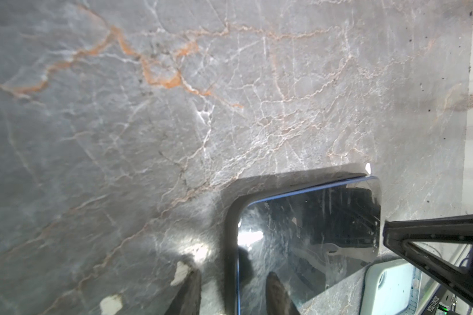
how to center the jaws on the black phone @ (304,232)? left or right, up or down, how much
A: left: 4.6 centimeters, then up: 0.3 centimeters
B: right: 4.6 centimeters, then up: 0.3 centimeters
B: right: 4.6 centimeters, then up: 0.3 centimeters
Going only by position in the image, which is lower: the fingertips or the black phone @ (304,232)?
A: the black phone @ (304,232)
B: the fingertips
B: the fingertips
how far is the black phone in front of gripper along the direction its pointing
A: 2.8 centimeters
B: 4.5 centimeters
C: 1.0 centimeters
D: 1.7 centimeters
A: 2.8 centimeters
